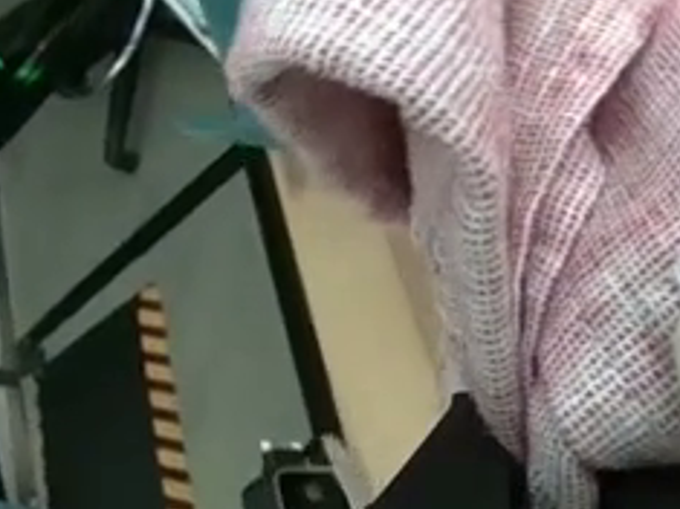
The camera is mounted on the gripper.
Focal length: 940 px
> What's the depth to the point at x=215, y=227?
Estimated at 80.8 inches.
> I want to know how far the point at x=47, y=348 is from the camera.
Approximately 97.2 inches.
> Compare the depth of the point at x=230, y=429 and the point at x=423, y=455. Which is farther?
The point at x=230, y=429 sits farther back.
> Depth estimate for the point at x=452, y=27, please.
Somewhere near 3.2 inches.
> Range to the point at x=374, y=258?
It's roughly 19.6 inches from the lens.
